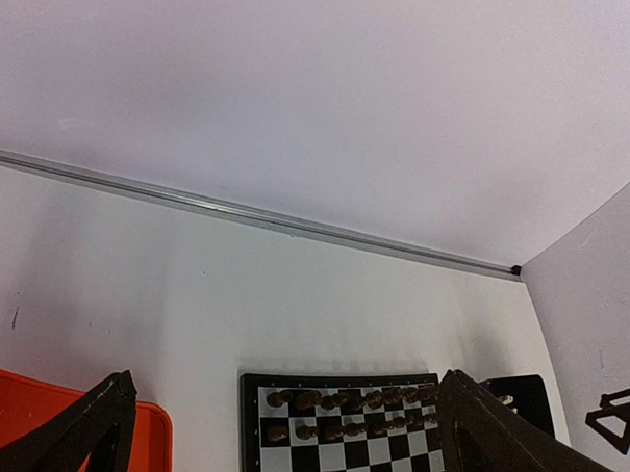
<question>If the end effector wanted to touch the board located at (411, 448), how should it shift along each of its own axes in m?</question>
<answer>0.152 right, 0.320 down, 0.133 forward</answer>
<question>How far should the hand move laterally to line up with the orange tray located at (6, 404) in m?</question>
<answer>0.257 left</answer>
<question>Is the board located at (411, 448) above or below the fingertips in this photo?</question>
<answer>below</answer>
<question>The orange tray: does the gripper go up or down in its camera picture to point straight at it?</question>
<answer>down</answer>
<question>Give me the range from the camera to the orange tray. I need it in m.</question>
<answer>0.220</answer>
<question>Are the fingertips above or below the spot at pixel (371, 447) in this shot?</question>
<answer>above</answer>
